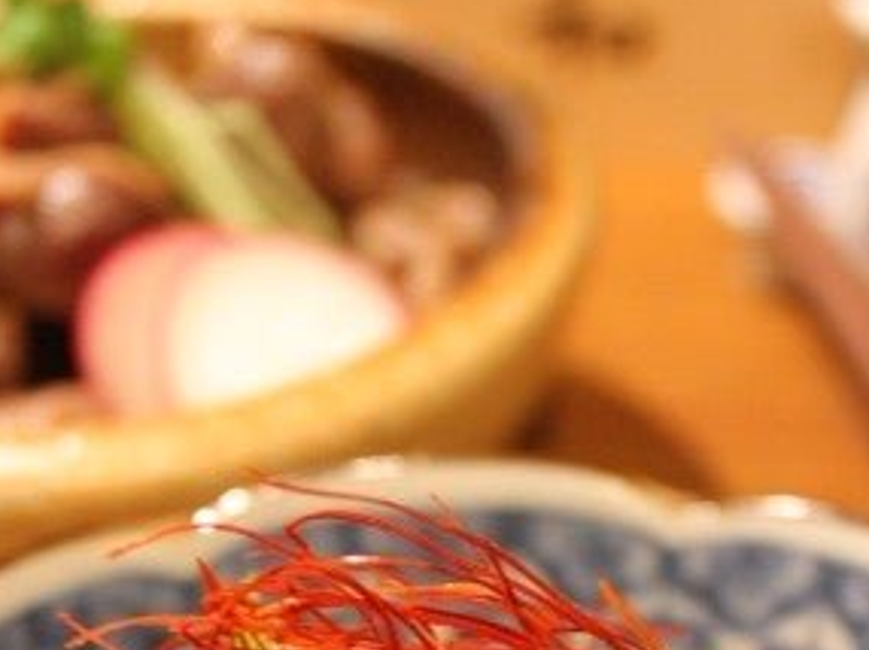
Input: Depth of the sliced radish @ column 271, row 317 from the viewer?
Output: 0.395 m
